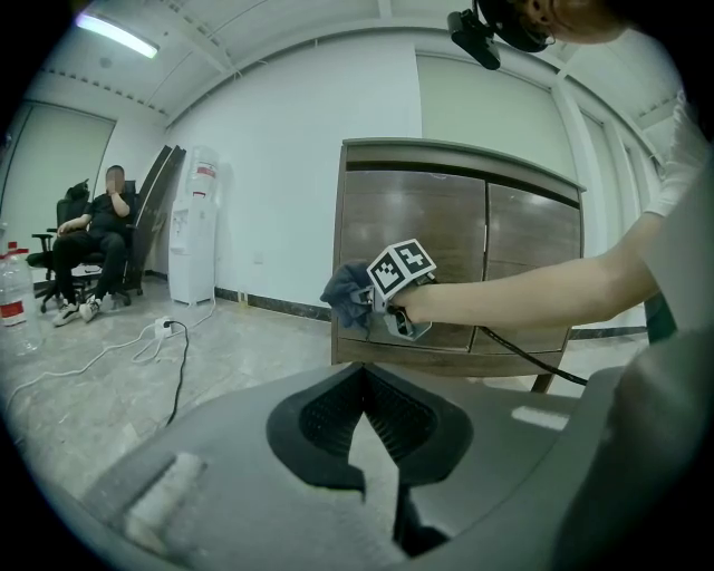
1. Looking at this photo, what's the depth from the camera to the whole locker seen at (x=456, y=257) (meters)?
Around 0.352 m.
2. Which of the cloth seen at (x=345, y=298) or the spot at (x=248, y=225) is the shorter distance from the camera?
The cloth seen at (x=345, y=298).
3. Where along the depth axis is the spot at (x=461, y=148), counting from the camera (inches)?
Around 12.3 in.
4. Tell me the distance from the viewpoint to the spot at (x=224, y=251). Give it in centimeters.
Around 113.0 cm.
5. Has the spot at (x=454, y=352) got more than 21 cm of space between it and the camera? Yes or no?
Yes.
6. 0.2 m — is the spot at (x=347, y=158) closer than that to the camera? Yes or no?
No.
